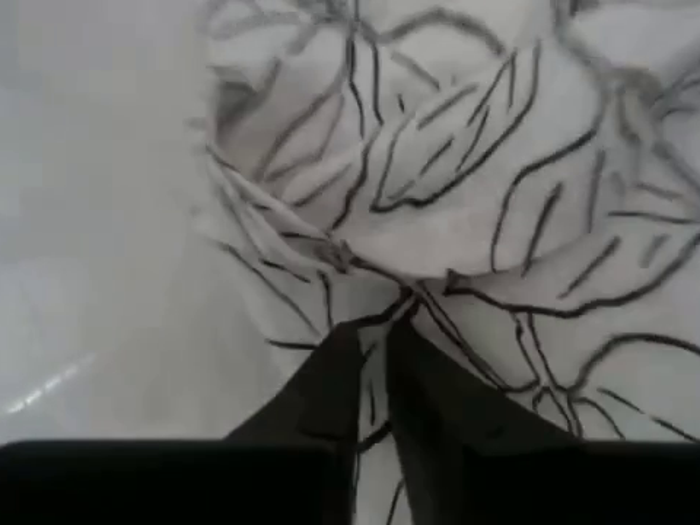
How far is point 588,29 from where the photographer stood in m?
0.10

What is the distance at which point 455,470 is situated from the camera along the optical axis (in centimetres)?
6.4

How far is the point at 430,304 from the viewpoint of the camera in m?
0.10

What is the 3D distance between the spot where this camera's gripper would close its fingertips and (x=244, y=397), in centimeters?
3.4

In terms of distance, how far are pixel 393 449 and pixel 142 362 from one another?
67 mm

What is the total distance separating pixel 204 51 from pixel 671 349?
0.12 meters

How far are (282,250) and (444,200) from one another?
38 millimetres

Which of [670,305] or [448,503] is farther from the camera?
[670,305]

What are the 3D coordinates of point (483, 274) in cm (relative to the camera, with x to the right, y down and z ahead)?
(2.8, 0.3, 10.3)

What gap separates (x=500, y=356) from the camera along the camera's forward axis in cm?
10.3

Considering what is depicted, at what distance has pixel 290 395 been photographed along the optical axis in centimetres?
6.9

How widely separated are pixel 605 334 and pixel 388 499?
0.06 m

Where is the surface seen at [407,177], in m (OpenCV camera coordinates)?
(0.012, -0.019, 0.105)

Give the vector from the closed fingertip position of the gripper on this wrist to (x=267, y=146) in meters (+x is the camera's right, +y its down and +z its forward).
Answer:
(-0.024, -0.047, 0.003)

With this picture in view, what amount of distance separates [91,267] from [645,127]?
5.27 inches

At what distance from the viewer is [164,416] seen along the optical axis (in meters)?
0.12

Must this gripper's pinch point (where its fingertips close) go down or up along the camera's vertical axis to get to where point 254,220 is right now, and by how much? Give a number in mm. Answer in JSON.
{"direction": "up", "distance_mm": 29}

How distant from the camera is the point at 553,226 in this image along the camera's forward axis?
0.326ft

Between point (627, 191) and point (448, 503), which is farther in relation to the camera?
point (627, 191)

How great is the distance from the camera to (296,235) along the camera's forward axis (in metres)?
0.11

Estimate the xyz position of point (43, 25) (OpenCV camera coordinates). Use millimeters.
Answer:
(-84, -65, 124)

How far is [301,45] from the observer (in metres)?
0.11

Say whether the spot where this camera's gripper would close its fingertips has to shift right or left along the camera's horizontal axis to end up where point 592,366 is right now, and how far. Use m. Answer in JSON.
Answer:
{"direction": "right", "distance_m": 0.045}

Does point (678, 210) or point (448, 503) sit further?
point (678, 210)

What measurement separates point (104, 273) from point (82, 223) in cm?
1.5
